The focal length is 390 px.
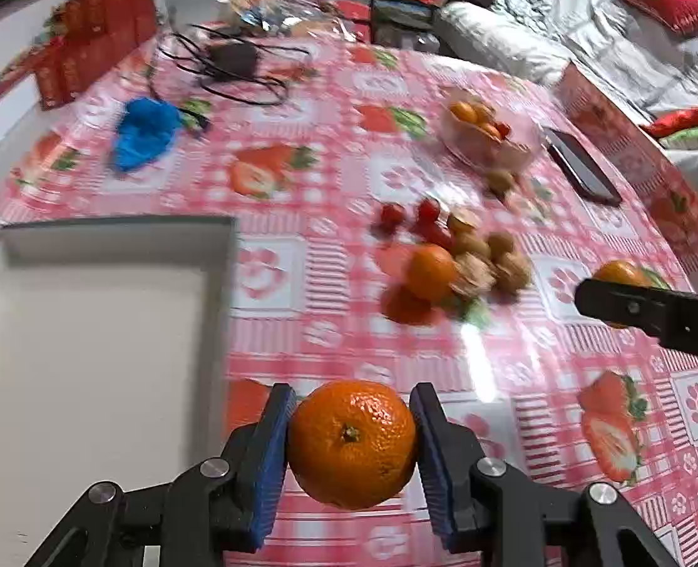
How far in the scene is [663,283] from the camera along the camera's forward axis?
316 millimetres

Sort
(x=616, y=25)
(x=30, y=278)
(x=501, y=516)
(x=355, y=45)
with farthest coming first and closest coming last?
(x=616, y=25) > (x=355, y=45) > (x=30, y=278) > (x=501, y=516)

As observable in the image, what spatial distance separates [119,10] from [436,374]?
2.69 metres

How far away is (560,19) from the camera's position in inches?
67.41

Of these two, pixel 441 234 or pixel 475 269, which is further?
pixel 441 234

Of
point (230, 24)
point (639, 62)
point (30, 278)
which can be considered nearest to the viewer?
point (30, 278)

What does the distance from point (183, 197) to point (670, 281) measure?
50.2 cm

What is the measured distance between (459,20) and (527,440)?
2.47 m

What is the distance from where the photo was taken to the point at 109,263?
0.784ft

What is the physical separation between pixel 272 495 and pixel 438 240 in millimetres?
230

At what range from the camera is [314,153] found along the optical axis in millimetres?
353

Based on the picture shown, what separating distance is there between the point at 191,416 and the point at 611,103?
2.328 ft

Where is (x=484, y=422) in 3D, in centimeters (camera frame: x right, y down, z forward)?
(7.9, 8.1, 20.5)

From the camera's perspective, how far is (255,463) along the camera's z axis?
77mm

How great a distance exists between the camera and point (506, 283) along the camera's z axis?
0.26 metres

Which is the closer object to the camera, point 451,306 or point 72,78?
point 451,306

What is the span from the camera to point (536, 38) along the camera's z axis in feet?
5.11

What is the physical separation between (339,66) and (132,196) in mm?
392

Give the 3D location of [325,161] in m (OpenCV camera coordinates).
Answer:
(-0.022, -0.114, 0.346)

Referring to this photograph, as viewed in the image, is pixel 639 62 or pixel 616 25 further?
pixel 616 25

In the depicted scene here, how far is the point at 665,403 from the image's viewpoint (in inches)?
8.76

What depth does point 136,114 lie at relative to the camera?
34.6 centimetres

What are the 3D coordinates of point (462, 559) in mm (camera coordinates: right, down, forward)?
(58, 140, 153)
